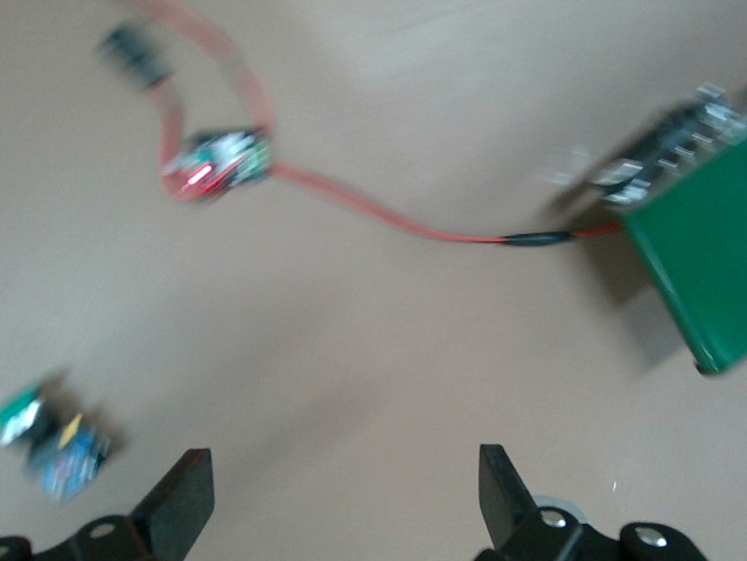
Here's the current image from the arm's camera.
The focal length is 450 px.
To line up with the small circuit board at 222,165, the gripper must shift left.
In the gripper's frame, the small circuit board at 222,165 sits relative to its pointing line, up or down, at 13.2 cm up.
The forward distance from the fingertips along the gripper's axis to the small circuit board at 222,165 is 16.3 cm.
